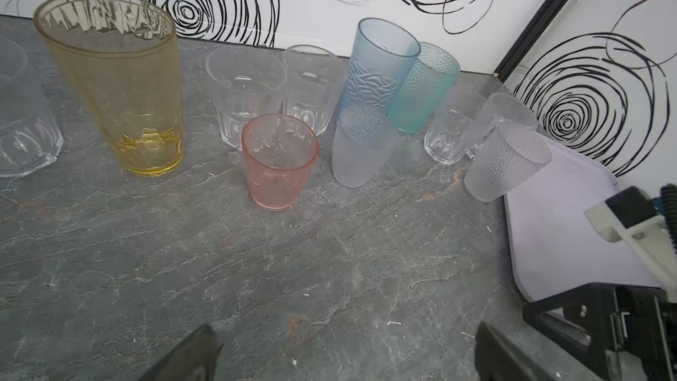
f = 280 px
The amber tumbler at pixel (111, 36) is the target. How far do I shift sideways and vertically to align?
19.6 cm left, 8.3 cm up.
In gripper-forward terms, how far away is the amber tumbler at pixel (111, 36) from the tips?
20.1 cm.
